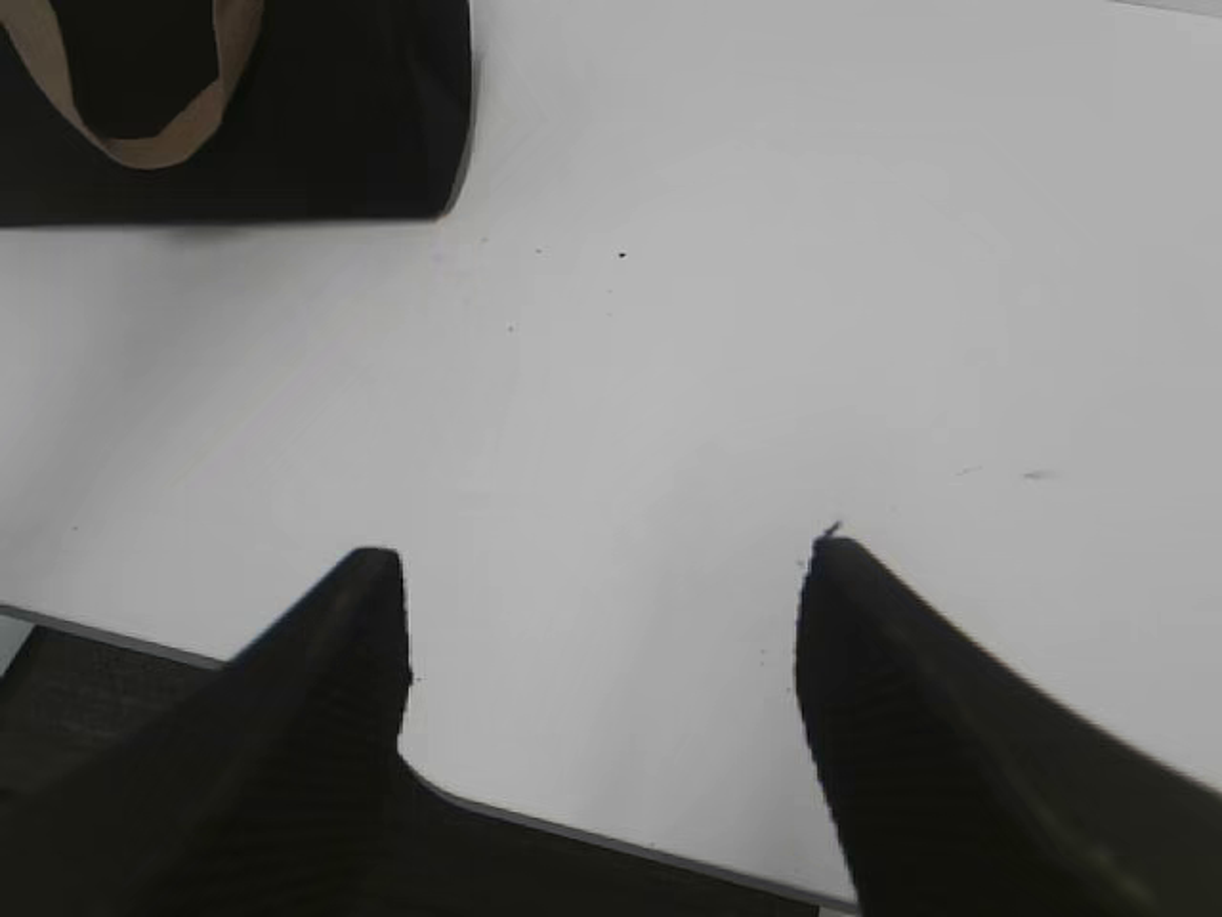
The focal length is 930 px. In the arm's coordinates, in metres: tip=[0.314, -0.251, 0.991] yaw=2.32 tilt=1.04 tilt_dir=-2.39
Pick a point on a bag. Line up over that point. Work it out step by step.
Bag: at (268, 117)
Spot straight below the gripper: (602, 899)
Gap right in the image ≈ -0.154 m
Gap up in the image ≈ 0.329 m
Image right, in the arm's axes = (cos(yaw), sin(yaw)) = (cos(2.32), sin(2.32)) = (-0.681, 0.732)
Image up, in the arm's axes = (-sin(yaw), cos(yaw)) = (-0.732, -0.681)
Move = gap right × image right + gap up × image up = -0.154 × (-0.681, 0.732) + 0.329 × (-0.732, -0.681) = (-0.136, -0.337) m
New position = tip + move = (0.314, -0.251) + (-0.136, -0.337) = (0.178, -0.588) m
Length of the move = √((-0.136)² + (-0.337)²) = 0.363 m
Lined up before the move (within 0.02 m)? 0.363 ≥ 0.02, so no
